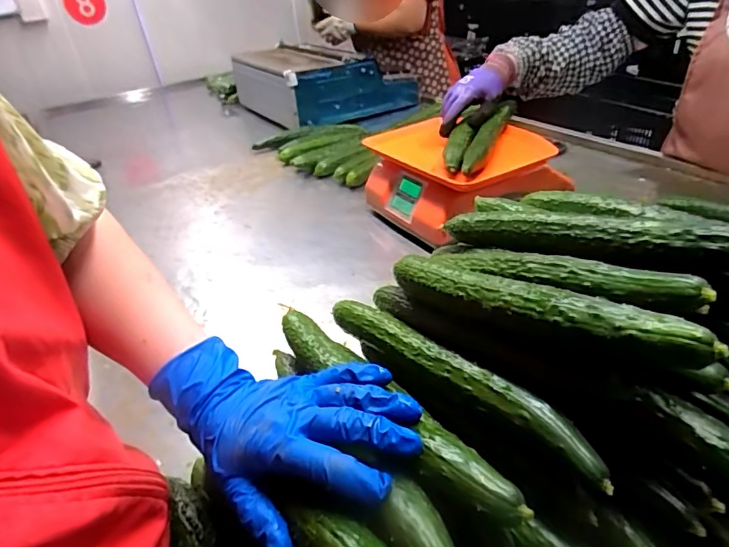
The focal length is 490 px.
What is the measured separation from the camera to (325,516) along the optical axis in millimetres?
279

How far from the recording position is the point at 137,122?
83.64 inches

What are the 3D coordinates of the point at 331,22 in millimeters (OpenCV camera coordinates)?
(-114, -872, 1696)

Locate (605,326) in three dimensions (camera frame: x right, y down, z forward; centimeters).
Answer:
(13.6, 3.0, 27.4)

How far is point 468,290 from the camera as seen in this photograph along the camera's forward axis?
13.55 inches

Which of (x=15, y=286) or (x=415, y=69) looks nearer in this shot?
(x=15, y=286)

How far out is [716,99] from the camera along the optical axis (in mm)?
769

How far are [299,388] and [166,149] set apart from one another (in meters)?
1.892

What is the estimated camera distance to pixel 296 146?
4.130 ft

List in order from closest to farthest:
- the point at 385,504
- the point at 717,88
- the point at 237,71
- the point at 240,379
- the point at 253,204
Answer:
1. the point at 385,504
2. the point at 240,379
3. the point at 717,88
4. the point at 253,204
5. the point at 237,71

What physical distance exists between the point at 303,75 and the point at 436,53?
1.760ft

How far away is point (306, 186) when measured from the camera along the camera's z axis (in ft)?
3.710

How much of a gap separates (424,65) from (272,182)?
0.864 metres

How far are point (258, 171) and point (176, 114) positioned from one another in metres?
1.130

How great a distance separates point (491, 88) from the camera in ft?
2.736

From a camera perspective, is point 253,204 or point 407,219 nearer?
point 407,219

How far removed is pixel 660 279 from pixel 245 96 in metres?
1.645

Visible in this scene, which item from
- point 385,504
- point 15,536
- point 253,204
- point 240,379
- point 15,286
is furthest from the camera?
point 253,204

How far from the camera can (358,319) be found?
437 millimetres

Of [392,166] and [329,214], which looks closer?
[392,166]

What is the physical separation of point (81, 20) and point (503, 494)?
2471mm

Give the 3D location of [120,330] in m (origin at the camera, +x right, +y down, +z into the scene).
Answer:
(-0.179, 0.042, 0.358)

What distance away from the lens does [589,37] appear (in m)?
0.876
